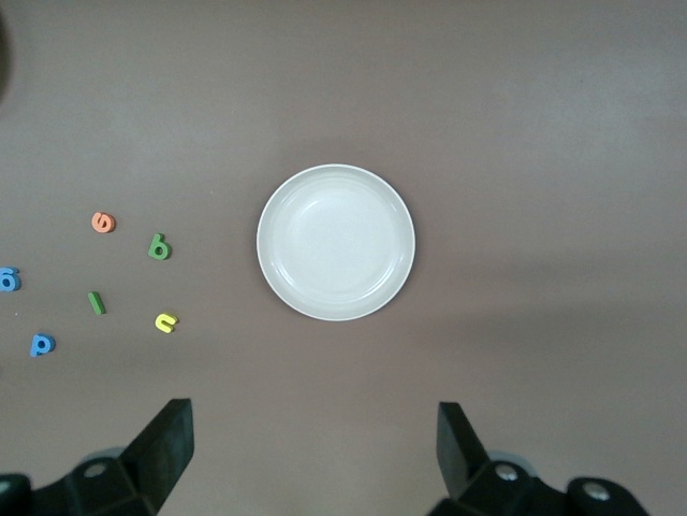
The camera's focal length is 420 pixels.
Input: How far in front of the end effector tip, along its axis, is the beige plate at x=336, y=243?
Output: Looks like 0.38 meters.
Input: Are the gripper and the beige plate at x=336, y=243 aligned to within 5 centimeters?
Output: yes
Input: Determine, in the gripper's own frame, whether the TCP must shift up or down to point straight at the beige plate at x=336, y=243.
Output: Shift up.
